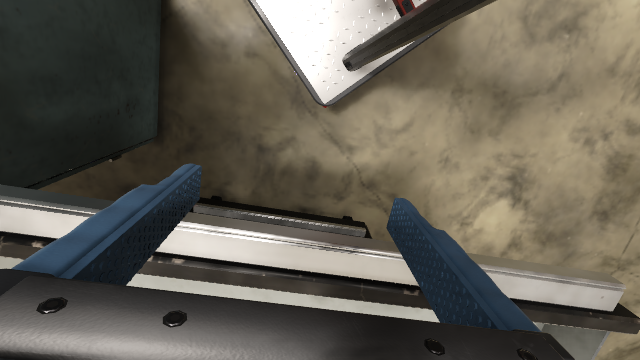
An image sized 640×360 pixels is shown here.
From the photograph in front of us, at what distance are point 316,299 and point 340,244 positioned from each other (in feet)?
0.366

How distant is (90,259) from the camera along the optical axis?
9.4 cm

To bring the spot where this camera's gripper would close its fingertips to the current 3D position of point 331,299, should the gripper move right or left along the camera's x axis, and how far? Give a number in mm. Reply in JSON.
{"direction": "right", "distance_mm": 26}

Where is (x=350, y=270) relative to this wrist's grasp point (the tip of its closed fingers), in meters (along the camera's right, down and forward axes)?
(0.038, 0.058, 0.031)

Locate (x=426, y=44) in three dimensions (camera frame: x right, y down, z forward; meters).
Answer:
(0.390, -0.497, 1.125)

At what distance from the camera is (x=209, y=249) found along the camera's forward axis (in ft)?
0.741

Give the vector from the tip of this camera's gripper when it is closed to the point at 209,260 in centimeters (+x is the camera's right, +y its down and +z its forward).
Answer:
(-6.8, 4.8, 2.2)

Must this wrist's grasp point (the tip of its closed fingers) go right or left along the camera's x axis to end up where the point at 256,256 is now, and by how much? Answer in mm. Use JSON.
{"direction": "left", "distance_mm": 33}

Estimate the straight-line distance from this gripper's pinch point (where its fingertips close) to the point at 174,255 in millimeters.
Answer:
105

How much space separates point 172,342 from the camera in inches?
2.34

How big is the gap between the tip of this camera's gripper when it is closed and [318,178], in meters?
1.055

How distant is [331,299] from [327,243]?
113 millimetres

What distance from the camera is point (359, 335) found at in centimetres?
7.0

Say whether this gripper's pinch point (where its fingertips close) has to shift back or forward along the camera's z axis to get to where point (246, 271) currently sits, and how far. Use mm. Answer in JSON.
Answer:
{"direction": "forward", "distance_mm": 20}

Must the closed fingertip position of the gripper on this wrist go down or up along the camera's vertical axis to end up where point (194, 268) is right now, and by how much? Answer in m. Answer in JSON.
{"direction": "down", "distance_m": 0.052}

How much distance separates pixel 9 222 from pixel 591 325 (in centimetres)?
45.8

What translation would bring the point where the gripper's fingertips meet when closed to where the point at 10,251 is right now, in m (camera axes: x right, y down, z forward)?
(-0.199, 0.037, 0.004)

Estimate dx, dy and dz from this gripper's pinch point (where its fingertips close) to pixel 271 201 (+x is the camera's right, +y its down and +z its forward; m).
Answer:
(-0.188, 0.078, 1.075)

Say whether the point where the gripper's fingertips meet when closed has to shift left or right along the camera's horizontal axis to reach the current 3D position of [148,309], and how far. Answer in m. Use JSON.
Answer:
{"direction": "left", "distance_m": 0.023}

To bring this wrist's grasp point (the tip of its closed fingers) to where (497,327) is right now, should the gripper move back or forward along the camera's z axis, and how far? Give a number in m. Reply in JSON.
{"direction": "back", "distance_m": 0.107}
